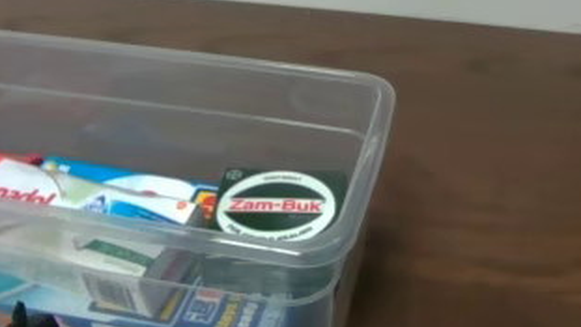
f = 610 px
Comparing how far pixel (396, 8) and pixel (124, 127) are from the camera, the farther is pixel (396, 8).
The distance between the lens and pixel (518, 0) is 21.8 inches.
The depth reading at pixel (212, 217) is 11.4 inches.
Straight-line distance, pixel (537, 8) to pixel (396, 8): 5.4 inches.
